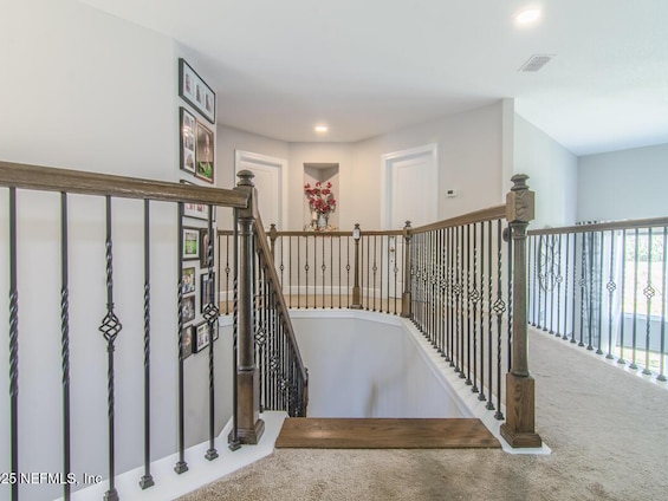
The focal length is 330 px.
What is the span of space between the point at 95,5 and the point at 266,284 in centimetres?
213

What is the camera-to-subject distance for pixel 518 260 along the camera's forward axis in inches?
48.8

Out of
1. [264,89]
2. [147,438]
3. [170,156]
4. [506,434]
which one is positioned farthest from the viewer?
[264,89]

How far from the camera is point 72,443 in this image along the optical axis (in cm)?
201

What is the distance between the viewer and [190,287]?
2842mm

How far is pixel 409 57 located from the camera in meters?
2.71

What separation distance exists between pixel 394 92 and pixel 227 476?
3.43 metres

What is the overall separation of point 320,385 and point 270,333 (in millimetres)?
2302

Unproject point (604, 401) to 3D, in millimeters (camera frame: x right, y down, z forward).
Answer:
(1384, 770, 1641)

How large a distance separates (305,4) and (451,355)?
94.4 inches

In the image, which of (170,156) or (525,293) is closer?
(525,293)

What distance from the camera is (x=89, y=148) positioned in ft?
7.14

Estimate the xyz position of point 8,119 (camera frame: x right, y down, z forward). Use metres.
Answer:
(-1.76, -0.71, 1.92)

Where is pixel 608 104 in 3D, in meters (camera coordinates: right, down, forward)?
(3.04, -1.61, 3.55)

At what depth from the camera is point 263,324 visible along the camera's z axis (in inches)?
70.5

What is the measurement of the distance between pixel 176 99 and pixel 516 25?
251 centimetres

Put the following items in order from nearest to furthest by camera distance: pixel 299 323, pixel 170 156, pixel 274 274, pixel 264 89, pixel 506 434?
pixel 506 434, pixel 274 274, pixel 170 156, pixel 264 89, pixel 299 323

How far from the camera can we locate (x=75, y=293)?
206 centimetres

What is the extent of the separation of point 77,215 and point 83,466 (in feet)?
4.87

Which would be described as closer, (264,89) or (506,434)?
(506,434)

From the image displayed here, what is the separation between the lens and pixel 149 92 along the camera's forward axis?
2.44m

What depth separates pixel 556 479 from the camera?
106cm
